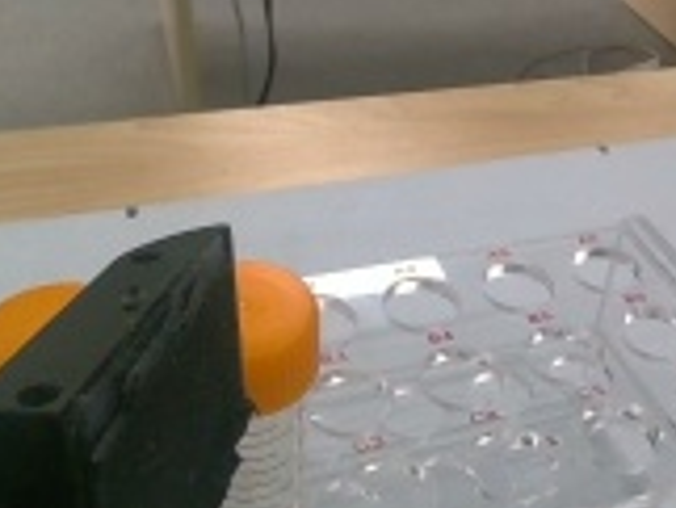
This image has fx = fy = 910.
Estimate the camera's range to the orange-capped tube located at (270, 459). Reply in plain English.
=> The distance between the camera and the orange-capped tube located at (270, 459) comes out to 4.8 inches.
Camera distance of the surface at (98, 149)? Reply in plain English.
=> The distance between the camera and the surface at (98, 149) comes out to 16.7 inches.
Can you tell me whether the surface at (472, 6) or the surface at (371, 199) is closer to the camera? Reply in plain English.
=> For the surface at (472, 6) versus the surface at (371, 199), closer to the camera is the surface at (371, 199).
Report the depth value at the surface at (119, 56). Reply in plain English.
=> From the lens, the surface at (119, 56) is about 78.4 inches away.
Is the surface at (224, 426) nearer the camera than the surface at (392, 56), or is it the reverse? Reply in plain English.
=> Between the surface at (224, 426) and the surface at (392, 56), the one more in the foreground is the surface at (224, 426).
